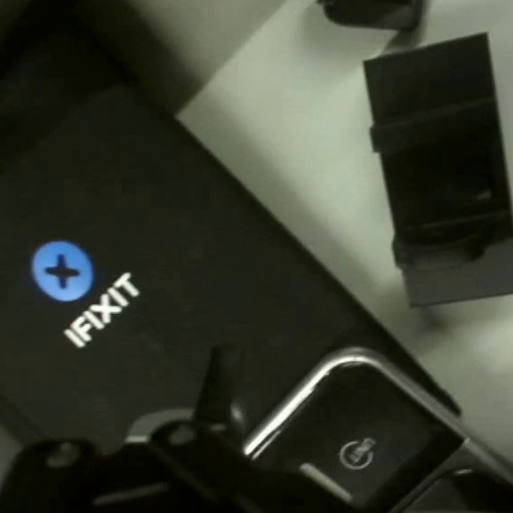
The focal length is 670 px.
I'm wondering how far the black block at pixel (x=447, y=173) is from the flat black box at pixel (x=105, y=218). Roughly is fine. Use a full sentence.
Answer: In the real scene, the flat black box at pixel (x=105, y=218) and the black block at pixel (x=447, y=173) are separated by 4 in, point to point.
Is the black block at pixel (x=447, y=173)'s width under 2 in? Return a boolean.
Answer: True
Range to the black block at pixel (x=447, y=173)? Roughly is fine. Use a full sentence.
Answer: The black block at pixel (x=447, y=173) sits 8 in from the camera.
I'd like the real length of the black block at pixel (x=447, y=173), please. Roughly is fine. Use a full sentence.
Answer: The object referred to as the black block at pixel (x=447, y=173) is roughly 3 in long.
